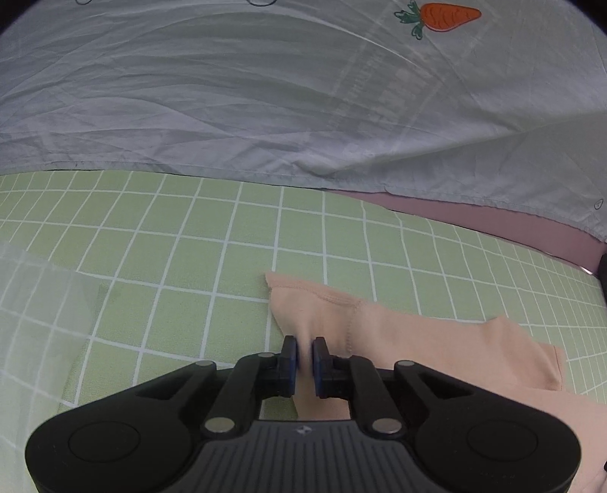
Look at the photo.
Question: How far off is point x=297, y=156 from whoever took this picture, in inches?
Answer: I'd say 9.6 in.

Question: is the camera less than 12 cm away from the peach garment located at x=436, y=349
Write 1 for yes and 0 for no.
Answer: 0

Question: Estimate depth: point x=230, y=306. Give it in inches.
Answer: Approximately 7.0 in.

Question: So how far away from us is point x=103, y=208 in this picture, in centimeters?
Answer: I'd say 20.2 cm.

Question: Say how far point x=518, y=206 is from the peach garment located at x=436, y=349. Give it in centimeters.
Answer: My estimate is 25.5 cm.

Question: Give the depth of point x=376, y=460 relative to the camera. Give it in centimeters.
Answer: It's 4.8 cm away.

